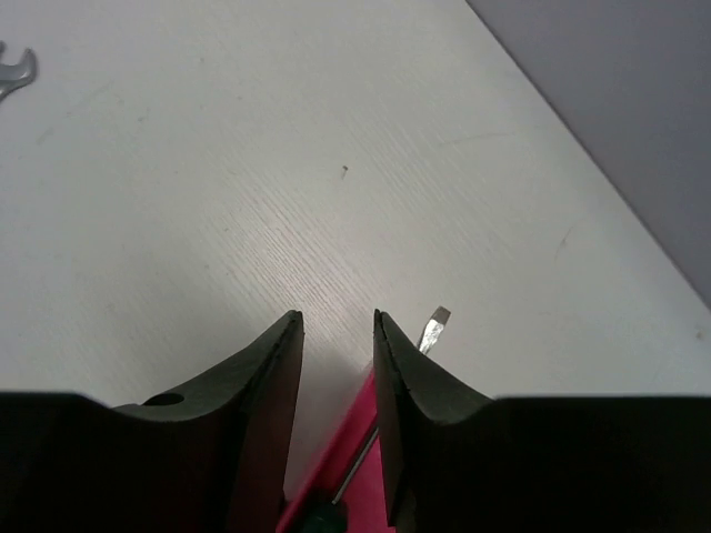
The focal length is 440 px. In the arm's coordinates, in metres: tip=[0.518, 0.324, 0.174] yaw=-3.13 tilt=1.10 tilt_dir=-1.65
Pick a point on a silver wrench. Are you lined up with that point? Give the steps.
Silver wrench: pixel (20, 74)
Where the gripper would land if it went straight down: (306, 342)
Offset right in the image ~ -0.190 m
Offset up in the image ~ 0.166 m
Image right, in the arm's axes = (cos(yaw), sin(yaw)) = (cos(-3.13), sin(-3.13)) = (-1.000, -0.012)
Image up, in the arm's axes = (-sin(yaw), cos(yaw)) = (0.012, -1.000)
Move = offset right * image right + offset up * image up = -0.190 * (-1.000, -0.012) + 0.166 * (0.012, -1.000) = (0.192, -0.164) m
New position = tip + move = (0.518, 0.324) + (0.192, -0.164) = (0.710, 0.160) m
Distance to move = sqrt(0.192**2 + (-0.164)**2) = 0.253 m
Lined up (within 0.02 m)? 0.253 >= 0.02, so no
